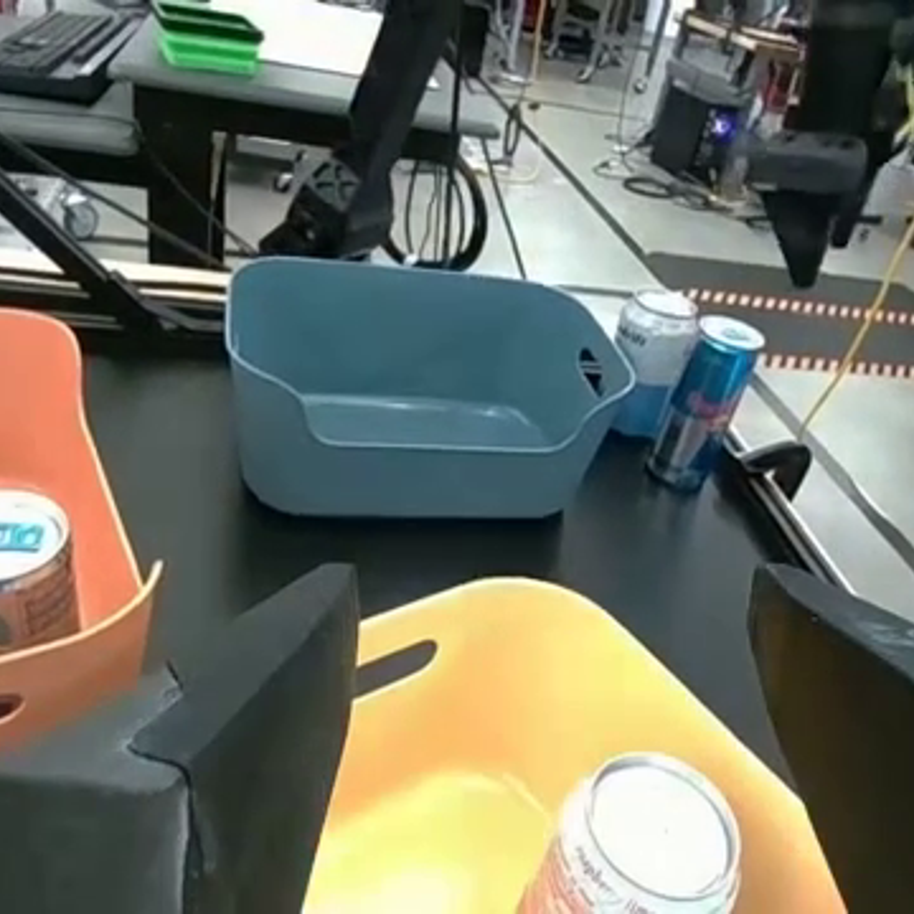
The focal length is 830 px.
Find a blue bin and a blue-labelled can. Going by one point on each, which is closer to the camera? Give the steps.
Blue bin: at (425, 410), depth ≈ 71.1 cm
Blue-labelled can: at (724, 356), depth ≈ 63.3 cm
Comparison: 63.3 < 71.1
Answer: blue-labelled can
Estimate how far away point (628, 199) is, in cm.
433.8
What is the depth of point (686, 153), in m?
4.689
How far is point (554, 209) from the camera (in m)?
3.989
